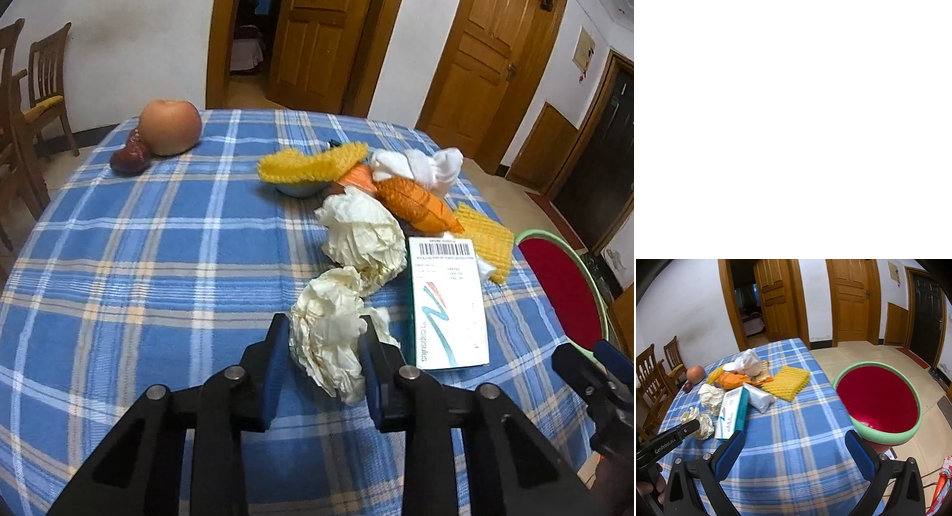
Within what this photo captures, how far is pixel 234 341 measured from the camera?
0.479 ft

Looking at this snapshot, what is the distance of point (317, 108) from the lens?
1767 millimetres

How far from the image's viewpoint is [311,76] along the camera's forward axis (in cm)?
164.8

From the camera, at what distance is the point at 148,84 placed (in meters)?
1.077

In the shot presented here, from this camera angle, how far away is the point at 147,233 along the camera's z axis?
18.5 cm

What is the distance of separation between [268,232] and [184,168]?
13.1 centimetres

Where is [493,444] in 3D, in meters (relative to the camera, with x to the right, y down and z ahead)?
(0.041, 0.044, 0.041)

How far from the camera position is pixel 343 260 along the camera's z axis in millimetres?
152

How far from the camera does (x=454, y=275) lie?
6.26 inches

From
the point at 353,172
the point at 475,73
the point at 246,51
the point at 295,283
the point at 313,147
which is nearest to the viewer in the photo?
the point at 295,283

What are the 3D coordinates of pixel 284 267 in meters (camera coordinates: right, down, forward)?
(-0.023, 0.007, 0.188)

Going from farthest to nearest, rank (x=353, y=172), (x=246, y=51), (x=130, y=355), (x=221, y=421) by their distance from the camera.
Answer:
1. (x=246, y=51)
2. (x=353, y=172)
3. (x=130, y=355)
4. (x=221, y=421)

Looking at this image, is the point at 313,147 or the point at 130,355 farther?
the point at 313,147

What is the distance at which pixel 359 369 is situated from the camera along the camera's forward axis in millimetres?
98

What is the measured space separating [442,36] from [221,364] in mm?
1846

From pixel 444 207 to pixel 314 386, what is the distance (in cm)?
14.6

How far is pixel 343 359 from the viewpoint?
10.1cm

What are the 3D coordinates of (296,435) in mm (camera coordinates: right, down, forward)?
(-11, 91, 117)

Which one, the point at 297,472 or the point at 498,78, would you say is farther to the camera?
the point at 498,78

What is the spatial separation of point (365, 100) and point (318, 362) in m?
1.655

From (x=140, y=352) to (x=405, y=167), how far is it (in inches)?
8.85

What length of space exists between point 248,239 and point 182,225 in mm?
58

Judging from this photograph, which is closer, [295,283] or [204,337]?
[204,337]
